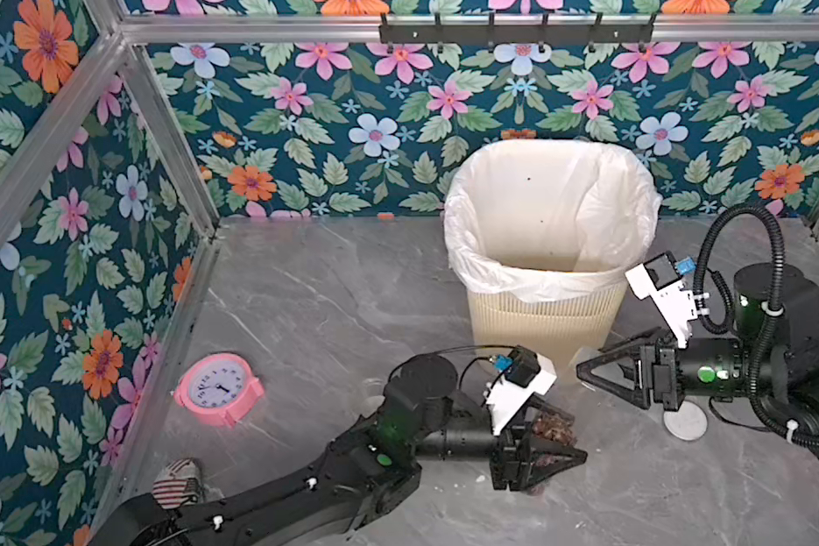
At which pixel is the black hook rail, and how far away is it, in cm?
(436, 31), 93.5 cm
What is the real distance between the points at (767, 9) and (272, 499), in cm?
92.3
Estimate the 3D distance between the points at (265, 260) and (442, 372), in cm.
66.7
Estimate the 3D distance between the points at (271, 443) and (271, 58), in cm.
58.9
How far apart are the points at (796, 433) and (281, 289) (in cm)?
87.0
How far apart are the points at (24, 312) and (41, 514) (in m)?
0.26
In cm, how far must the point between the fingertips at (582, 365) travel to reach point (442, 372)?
15.0
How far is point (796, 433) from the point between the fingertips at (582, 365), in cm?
21.4
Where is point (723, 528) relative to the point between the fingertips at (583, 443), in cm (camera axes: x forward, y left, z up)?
15.9, -21.5, -15.5
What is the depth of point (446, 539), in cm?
86.3
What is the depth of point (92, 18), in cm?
91.5
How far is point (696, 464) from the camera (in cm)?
92.4
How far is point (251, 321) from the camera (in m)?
1.09
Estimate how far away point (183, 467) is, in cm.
88.8
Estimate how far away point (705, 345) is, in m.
0.61
